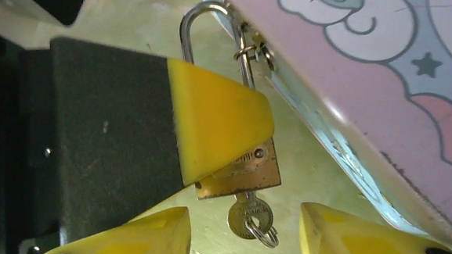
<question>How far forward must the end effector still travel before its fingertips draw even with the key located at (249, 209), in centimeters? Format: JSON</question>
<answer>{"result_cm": 1}</answer>
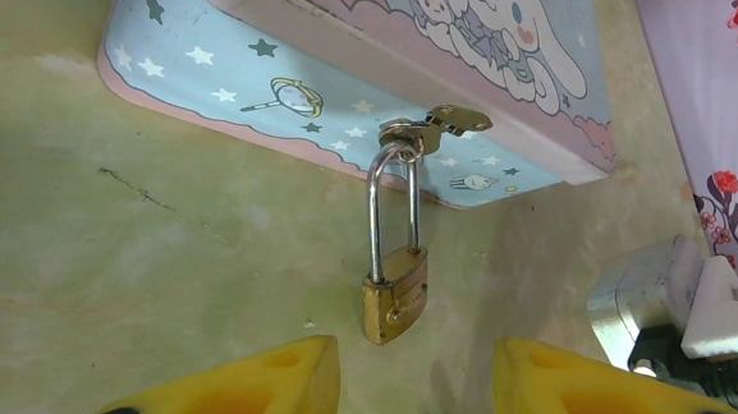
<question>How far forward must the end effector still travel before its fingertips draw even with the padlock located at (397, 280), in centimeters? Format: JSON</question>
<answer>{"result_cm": 6}</answer>
